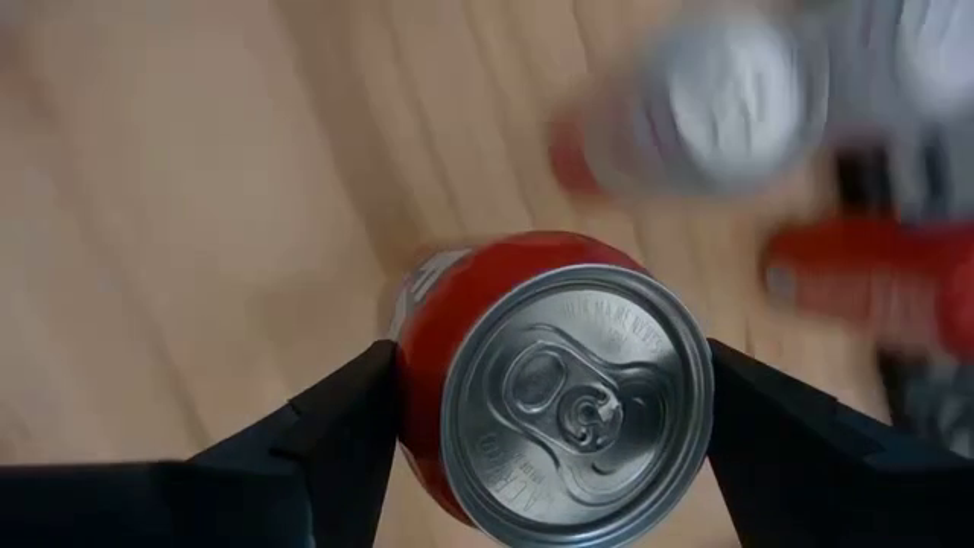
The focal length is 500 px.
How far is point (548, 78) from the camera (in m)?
0.264
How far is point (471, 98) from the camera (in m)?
0.259
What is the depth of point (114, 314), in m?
0.243
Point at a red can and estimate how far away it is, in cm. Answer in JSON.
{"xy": [877, 273], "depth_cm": 22.0}
